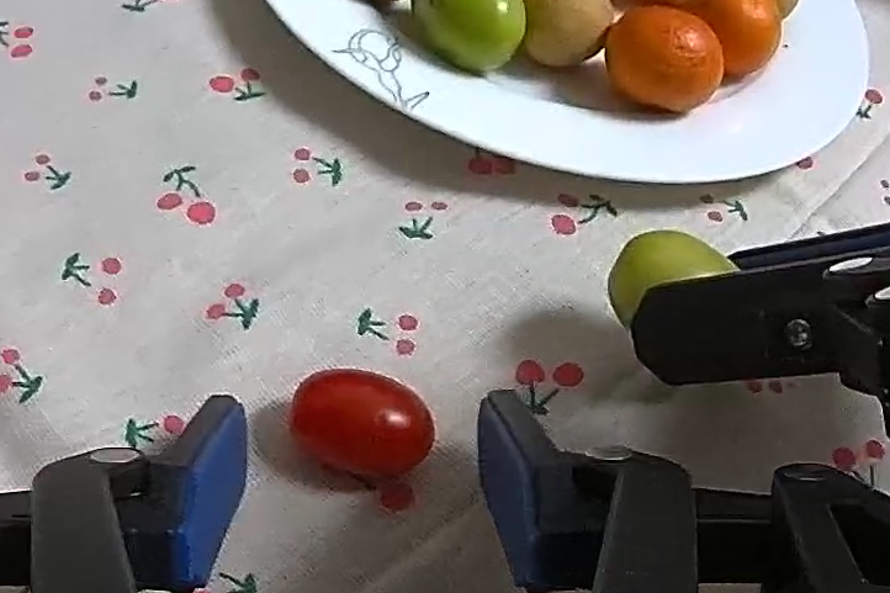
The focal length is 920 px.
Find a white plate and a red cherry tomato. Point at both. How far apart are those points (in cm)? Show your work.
White plate: at (568, 123), depth ≈ 22.6 cm
Red cherry tomato: at (356, 423), depth ≈ 16.3 cm
Difference in the image plane ≈ 7.8 cm
Depth difference = 22.6 − 16.3 = 6.3 cm
Total distance = √(difference in the image plane² + depth difference²) = √(7.8² + 6.3²) = 10.0 cm
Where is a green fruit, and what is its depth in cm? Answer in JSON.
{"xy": [466, 6], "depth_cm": 22.9}
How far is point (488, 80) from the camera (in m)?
0.238
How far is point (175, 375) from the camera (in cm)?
18.0
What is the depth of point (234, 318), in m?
0.191
